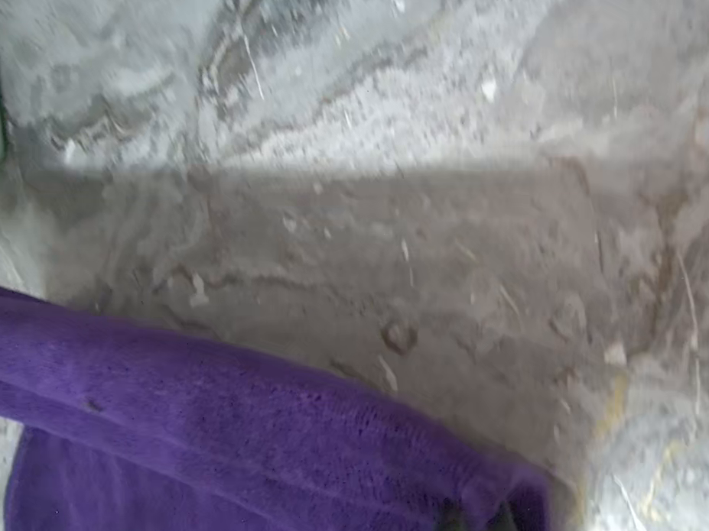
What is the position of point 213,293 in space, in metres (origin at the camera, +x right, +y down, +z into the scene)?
(-0.057, 0.010, 0.242)

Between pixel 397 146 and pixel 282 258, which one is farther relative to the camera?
pixel 282 258

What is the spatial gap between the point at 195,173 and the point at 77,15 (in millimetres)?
121

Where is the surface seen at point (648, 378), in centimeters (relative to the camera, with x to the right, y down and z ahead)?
(8.2, 3.0, 13.3)

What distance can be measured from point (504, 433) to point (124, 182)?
8.40 inches

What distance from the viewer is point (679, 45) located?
0.121 metres

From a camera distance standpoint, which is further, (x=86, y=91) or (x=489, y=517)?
(x=86, y=91)

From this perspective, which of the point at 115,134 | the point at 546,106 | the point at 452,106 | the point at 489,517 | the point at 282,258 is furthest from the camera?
the point at 115,134

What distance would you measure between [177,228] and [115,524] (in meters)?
0.133

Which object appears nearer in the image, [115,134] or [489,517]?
[489,517]

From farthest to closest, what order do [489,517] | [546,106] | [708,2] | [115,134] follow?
[115,134] → [546,106] → [708,2] → [489,517]

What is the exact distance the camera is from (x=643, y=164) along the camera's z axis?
129 mm

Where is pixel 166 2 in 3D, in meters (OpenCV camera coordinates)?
(-0.083, -0.114, 0.253)

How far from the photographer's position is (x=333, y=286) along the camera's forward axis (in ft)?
0.662

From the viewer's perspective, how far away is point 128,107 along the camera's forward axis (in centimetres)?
27.3

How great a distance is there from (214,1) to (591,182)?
0.589ft

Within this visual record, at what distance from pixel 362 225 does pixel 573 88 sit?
0.286ft

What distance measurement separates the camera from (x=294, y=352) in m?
0.216

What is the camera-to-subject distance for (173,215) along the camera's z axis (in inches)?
10.11

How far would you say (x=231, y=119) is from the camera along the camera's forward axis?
9.08 inches

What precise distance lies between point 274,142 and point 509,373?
126 mm

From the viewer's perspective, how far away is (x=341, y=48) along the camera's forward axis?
0.193 m

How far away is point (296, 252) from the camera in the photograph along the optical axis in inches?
8.36
